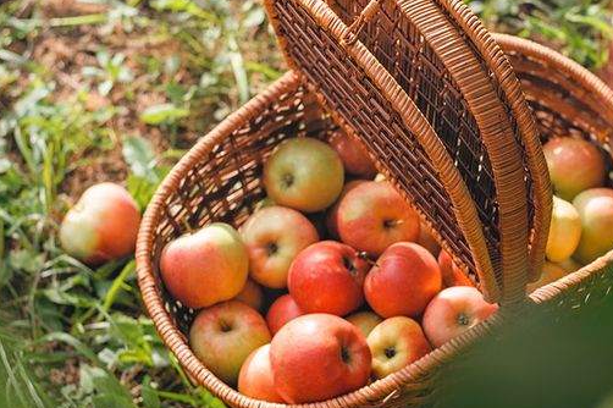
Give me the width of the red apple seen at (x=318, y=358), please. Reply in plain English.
Just about 0.071 m.
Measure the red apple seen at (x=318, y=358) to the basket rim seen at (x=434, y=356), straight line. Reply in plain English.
Roughly 0.094 m in a straight line.
